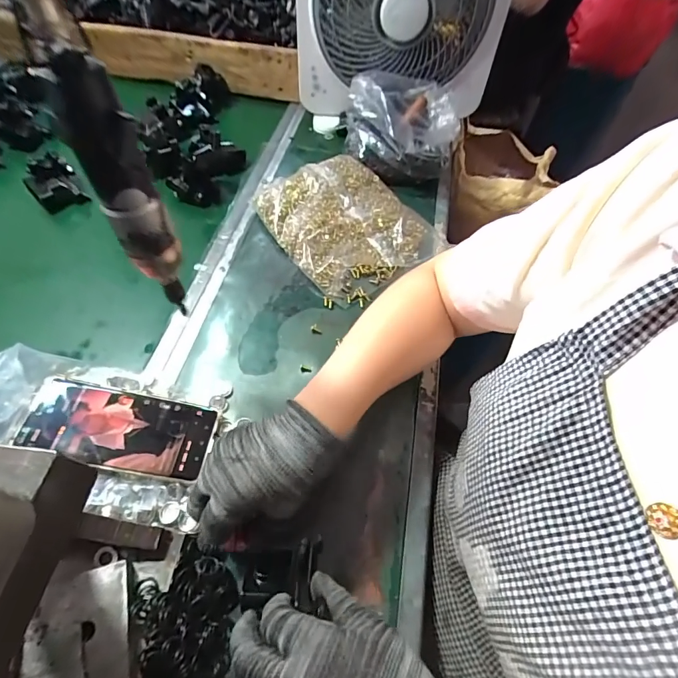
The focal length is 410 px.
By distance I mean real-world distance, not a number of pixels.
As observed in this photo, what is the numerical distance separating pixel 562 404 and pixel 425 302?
0.174 meters

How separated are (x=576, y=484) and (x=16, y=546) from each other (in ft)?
0.836

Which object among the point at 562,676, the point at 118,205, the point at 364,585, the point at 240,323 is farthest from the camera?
the point at 240,323

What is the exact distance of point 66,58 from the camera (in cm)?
21.2

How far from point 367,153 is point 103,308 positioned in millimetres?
446

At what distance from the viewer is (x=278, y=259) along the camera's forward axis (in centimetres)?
56.8

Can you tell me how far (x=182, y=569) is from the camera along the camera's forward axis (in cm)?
32.9

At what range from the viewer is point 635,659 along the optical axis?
17.6 cm

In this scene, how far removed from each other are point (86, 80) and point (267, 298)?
316 mm

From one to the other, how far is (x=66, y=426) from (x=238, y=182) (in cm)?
47.5

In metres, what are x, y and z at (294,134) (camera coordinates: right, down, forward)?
(-0.081, -0.368, 0.733)

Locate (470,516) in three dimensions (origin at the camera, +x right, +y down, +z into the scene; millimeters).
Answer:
(88, 119, 273)

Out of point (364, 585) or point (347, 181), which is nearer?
point (364, 585)

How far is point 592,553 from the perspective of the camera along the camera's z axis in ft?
0.660

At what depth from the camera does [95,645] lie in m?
0.285

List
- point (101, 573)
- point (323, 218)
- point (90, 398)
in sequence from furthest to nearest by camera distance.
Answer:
point (323, 218) → point (90, 398) → point (101, 573)

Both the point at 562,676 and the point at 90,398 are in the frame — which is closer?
the point at 562,676

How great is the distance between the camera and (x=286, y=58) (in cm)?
76.1

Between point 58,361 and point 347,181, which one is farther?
point 347,181

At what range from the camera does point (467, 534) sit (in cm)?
27.7

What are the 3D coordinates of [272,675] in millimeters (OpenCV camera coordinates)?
(-40, 203, 245)

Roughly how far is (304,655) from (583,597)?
160 mm

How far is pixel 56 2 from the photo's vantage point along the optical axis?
0.198 metres
